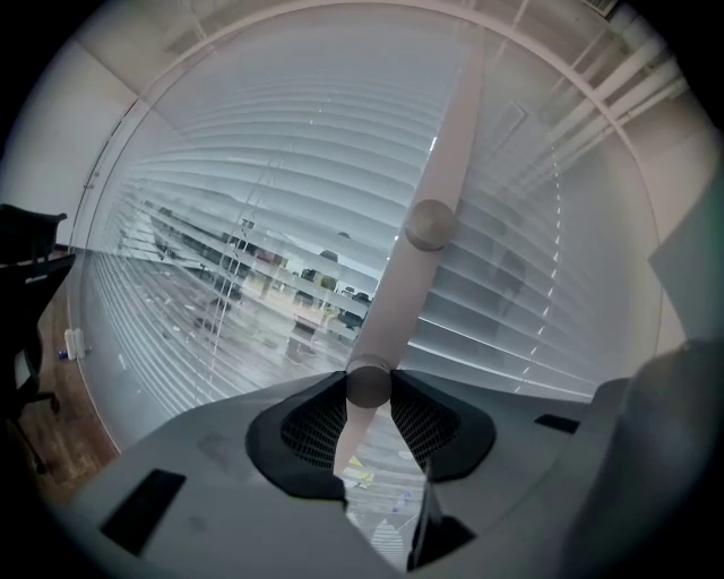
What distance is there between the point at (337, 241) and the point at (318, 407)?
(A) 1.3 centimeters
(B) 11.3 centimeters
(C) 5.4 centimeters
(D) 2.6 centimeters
(B) 11.3 centimeters
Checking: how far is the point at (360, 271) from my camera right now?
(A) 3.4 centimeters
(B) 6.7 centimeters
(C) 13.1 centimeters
(C) 13.1 centimeters
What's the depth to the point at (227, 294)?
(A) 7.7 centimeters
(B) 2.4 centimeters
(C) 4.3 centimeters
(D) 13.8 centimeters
(D) 13.8 centimeters
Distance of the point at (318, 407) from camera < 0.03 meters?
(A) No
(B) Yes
(A) No
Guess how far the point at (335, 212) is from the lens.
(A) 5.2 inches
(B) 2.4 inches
(A) 5.2 inches
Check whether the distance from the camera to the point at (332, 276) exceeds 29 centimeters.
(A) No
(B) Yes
(A) No
